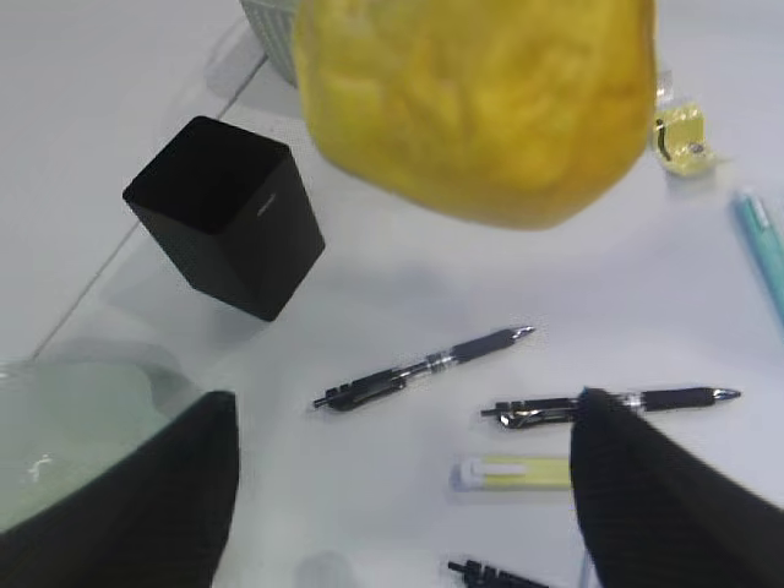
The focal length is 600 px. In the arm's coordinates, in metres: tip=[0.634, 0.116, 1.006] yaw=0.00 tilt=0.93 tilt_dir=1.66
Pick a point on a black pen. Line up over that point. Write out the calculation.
Black pen: pixel (347, 397)
Where the gripper would land: (449, 571)
Gap right in the image ≈ -0.059 m
Gap up in the image ≈ 0.095 m
Image right, in the arm's axes = (cos(yaw), sin(yaw)) = (cos(0.00), sin(0.00)) = (1.000, 0.000)
Image up, in the arm's axes = (-sin(yaw), cos(yaw)) = (0.000, 1.000)
Move = gap right × image right + gap up × image up = -0.059 × (1.000, 0.000) + 0.095 × (0.000, 1.000) = (-0.059, 0.095) m
New position = tip + move = (0.634, 0.116) + (-0.059, 0.095) = (0.575, 0.211) m
Length of the move = √((-0.059)² + 0.095²) = 0.112 m
Lined up already (within 0.02 m)? 0.112 ≥ 0.02, so no
